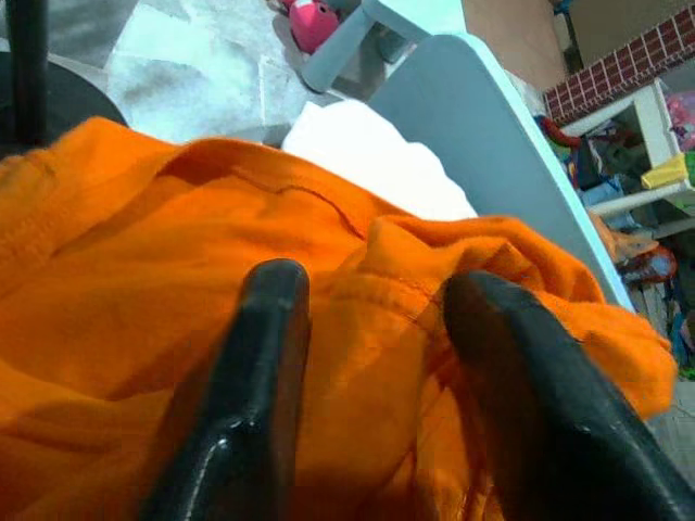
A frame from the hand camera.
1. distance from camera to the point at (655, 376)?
10.1 cm.
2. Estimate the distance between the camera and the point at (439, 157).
37.7 cm.
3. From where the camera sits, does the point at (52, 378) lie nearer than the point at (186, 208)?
Yes.
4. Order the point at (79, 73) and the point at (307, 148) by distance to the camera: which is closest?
The point at (307, 148).
